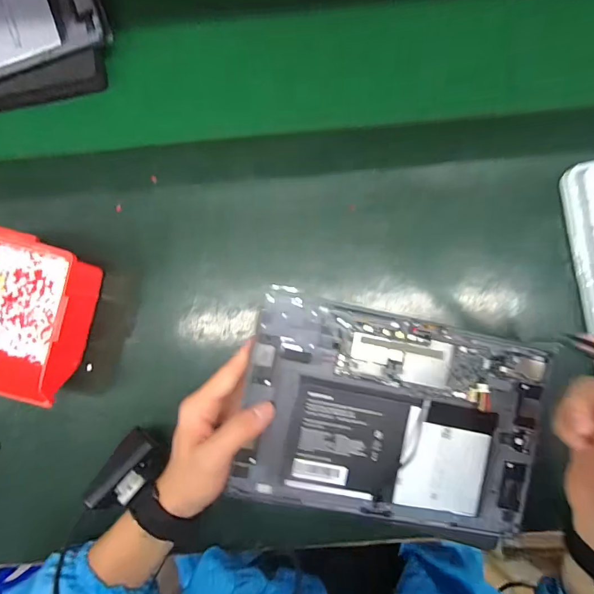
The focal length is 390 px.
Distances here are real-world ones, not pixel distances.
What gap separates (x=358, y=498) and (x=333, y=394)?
9.0 cm

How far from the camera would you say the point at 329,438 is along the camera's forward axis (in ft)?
1.042

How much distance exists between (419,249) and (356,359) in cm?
13.3

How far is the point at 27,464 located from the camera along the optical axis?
0.366m

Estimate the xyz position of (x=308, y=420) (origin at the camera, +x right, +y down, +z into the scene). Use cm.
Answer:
(0.9, 10.2, 31.5)

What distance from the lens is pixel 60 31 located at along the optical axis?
1.233 ft

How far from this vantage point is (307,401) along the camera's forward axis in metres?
0.317

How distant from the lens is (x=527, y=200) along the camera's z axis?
392 millimetres

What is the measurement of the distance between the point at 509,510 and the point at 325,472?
16.7 centimetres

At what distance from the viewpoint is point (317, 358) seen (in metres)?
0.320

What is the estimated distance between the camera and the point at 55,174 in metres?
0.376

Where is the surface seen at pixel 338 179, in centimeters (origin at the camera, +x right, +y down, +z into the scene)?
(3.7, -10.7, 37.6)

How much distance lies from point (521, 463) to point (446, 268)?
18.6 cm

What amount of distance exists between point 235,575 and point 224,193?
33.7cm

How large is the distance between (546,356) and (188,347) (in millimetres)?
318

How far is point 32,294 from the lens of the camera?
36.2 centimetres

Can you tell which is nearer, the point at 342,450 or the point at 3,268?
the point at 342,450

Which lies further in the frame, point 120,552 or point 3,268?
point 3,268

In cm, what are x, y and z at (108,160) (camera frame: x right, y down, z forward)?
(-18.1, -12.9, 38.0)

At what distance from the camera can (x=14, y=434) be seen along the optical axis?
1.186 ft
